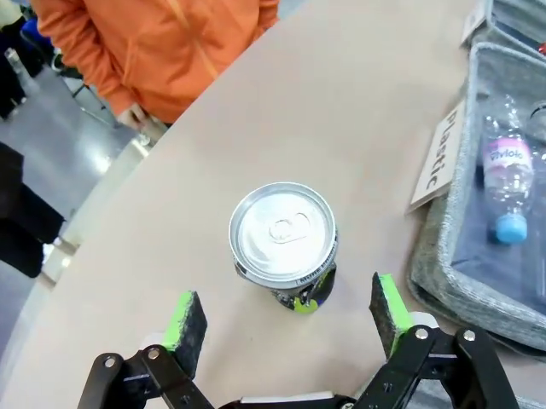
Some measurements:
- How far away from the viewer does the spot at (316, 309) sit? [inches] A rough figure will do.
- 10 in
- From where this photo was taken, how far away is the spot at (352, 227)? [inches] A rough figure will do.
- 11 in
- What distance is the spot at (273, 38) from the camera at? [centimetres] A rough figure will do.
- 44 cm
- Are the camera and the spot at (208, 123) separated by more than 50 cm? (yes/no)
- no
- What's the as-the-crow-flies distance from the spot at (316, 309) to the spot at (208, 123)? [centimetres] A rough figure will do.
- 25 cm
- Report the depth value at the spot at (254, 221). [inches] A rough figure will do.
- 6 in
